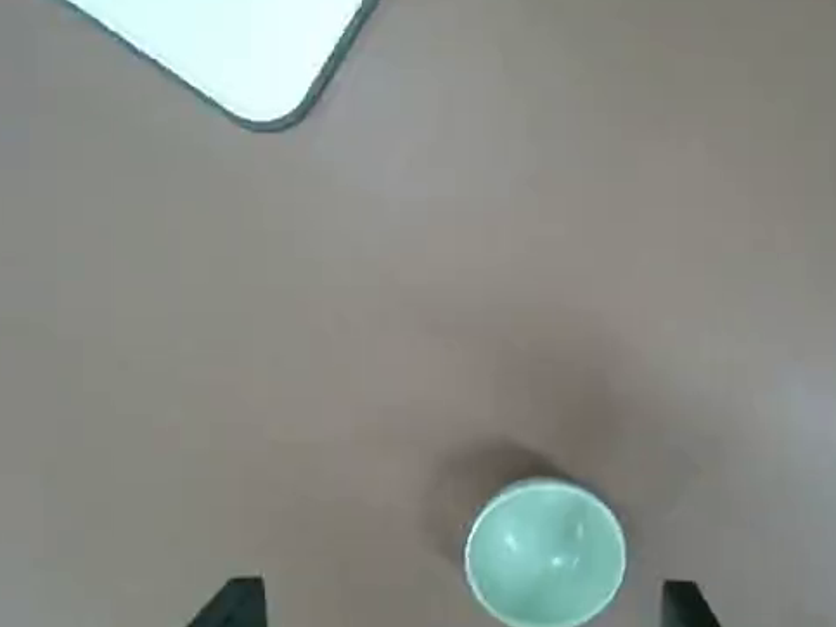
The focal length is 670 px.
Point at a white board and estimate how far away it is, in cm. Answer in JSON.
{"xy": [225, 9], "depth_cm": 46.6}
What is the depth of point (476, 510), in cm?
55.1
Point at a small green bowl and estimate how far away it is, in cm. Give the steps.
Location: (547, 556)
Edge pixels: (464, 555), (625, 555)
Span in pixels = 625 - 464 = 161 px
Physical span ≈ 12.3 cm
Distance = focal length · physical span / span in pixels = 670 · 12.3 / 161 = 51.2 cm
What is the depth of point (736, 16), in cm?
47.9
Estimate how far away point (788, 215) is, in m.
0.508
